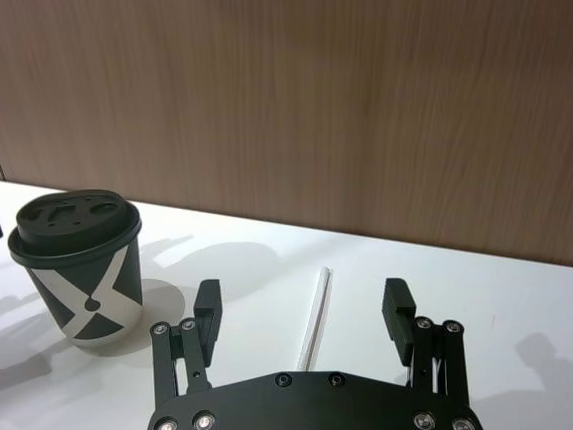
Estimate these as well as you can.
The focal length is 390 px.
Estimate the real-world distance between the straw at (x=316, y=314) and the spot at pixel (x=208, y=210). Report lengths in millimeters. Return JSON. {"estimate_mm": 226}
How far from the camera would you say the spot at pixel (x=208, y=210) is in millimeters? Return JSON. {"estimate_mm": 502}
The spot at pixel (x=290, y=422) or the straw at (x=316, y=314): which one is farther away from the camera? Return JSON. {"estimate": "straw at (x=316, y=314)"}
